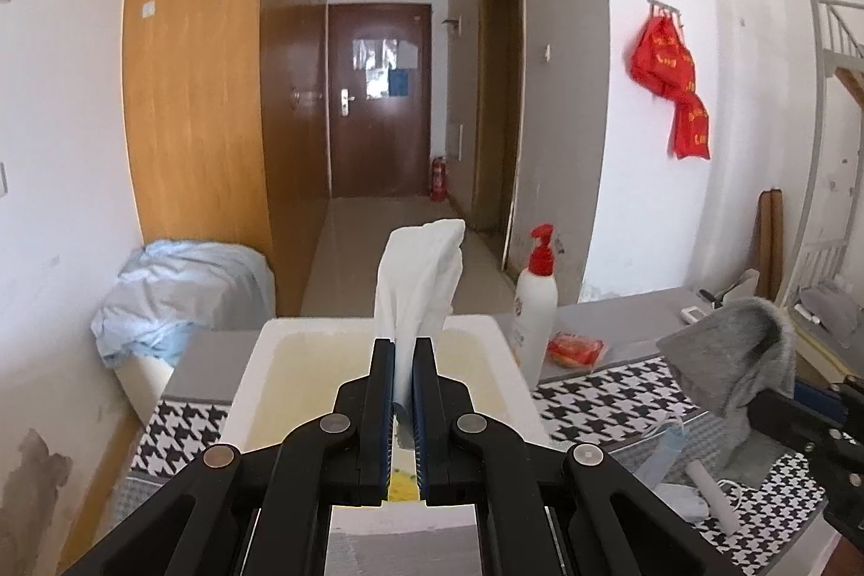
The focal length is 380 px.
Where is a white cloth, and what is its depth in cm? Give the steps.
Location: (420, 279)
Edge pixels: (373, 316), (438, 334)
Apparent size = √((438 - 373)² + (334 - 316)²) = 67 px
Physical size ≈ 2.4 cm
Distance = focal length × physical size / apparent size = 380 × 2.4 / 67 = 13.6 cm
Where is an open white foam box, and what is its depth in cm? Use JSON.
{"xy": [252, 371], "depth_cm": 22.7}
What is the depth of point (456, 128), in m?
3.341
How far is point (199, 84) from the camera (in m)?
1.121
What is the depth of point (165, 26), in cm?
100.2
